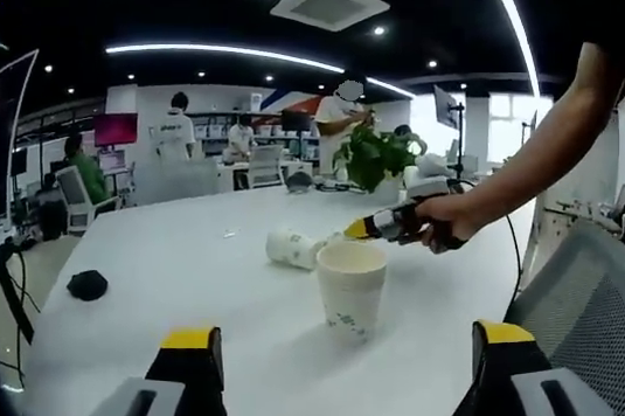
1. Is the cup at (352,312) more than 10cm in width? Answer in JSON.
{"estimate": false}
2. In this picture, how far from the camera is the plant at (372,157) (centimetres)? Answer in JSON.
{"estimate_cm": 83.8}
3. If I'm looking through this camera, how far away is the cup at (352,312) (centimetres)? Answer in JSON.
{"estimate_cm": 23.4}
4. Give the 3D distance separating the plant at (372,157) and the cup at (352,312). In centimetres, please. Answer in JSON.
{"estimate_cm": 67.4}
